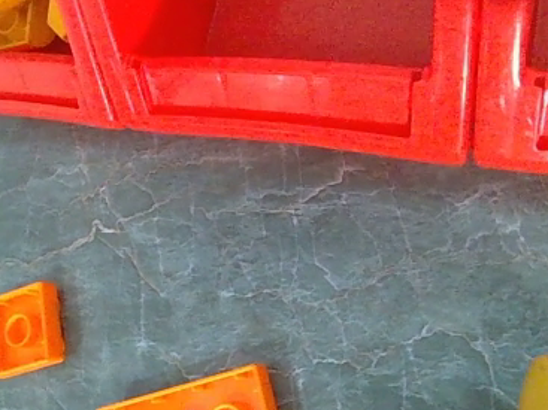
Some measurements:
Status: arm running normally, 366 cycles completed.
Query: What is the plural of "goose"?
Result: The plural of "goose" is "geese".
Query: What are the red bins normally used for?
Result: They are normally used for storing and sorting small parts.
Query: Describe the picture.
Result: Red plastic bins stand in a row on a grey-green veined surface, with orange and yellow plastic pieces lying near the edges and more yellow pieces in the left bin.
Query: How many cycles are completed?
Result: The arm has completed 366 cycles.
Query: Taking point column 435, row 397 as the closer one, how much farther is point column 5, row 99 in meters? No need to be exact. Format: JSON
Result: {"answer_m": 0.05}
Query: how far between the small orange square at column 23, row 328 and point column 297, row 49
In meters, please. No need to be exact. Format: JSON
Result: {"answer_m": 0.16}
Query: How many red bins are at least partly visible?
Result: Three red bins are at least partly visible.
